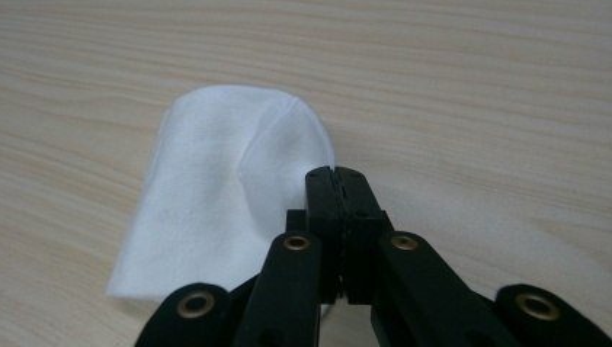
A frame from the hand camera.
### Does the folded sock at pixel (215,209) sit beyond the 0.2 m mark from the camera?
No

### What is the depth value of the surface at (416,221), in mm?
127 mm

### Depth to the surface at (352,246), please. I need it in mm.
75 mm

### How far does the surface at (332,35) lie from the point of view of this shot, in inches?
7.2 in

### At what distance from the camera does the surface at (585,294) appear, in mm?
108 mm

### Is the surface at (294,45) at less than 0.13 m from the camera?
No

